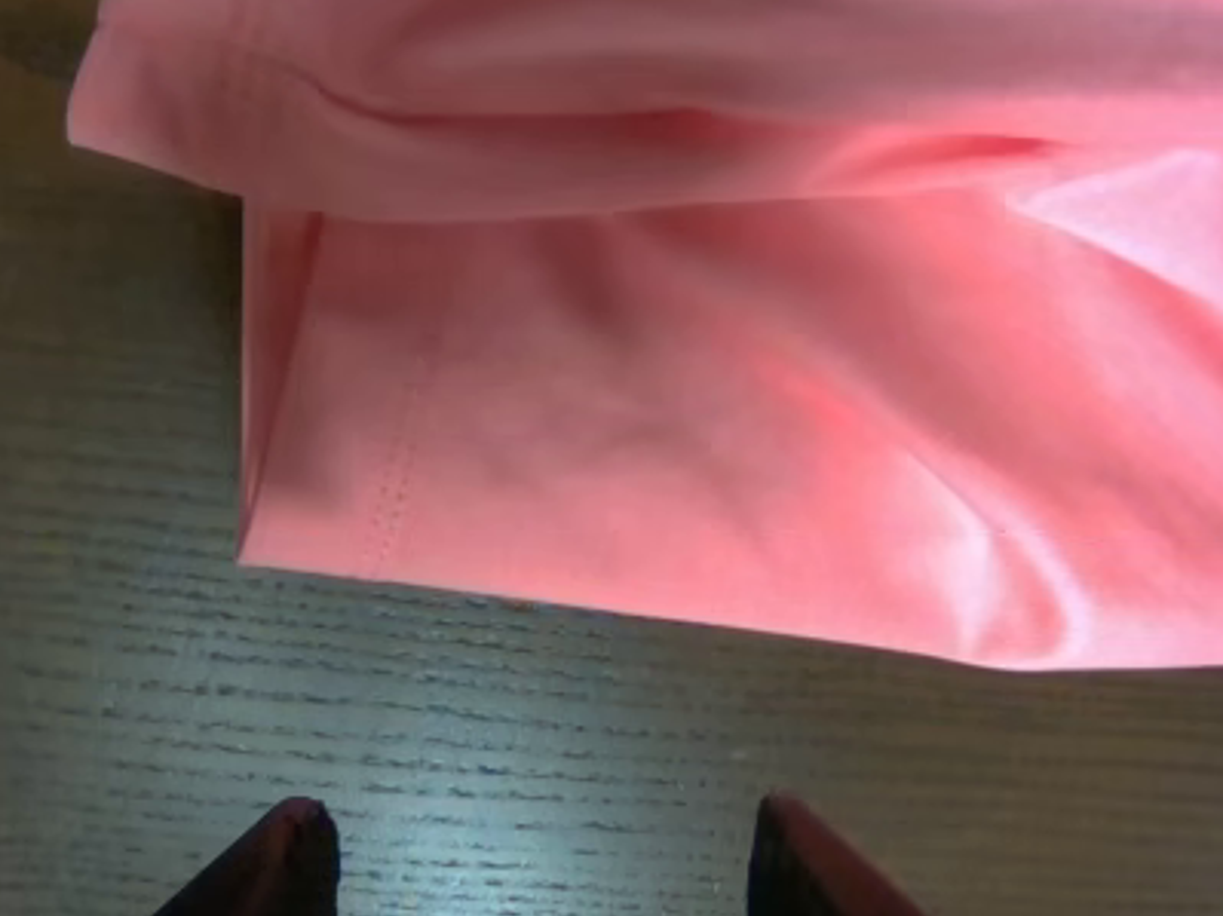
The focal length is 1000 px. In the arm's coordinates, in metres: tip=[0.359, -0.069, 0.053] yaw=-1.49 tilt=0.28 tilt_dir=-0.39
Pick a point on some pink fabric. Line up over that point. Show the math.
Pink fabric: at (872, 292)
Spot straight below the gripper: (466, 628)
Gap right in the image ≈ 0.060 m
Gap up in the image ≈ 0.052 m
Image right, in the arm's axes = (cos(yaw), sin(yaw)) = (cos(-1.49), sin(-1.49)) = (0.081, -0.997)
Image up, in the arm's axes = (-sin(yaw), cos(yaw)) = (0.997, 0.081)
Move = gap right · image right + gap up · image up = 0.060 · (0.081, -0.997) + 0.052 · (0.997, 0.081) = (0.057, -0.056) m
New position = tip + move = (0.359, -0.069) + (0.057, -0.056) = (0.416, -0.125) m
Distance to move = √(0.057² + (-0.056)²) = 0.080 m
Lined up to begin with (within 0.02 m)? 0.080 ≥ 0.02, so no
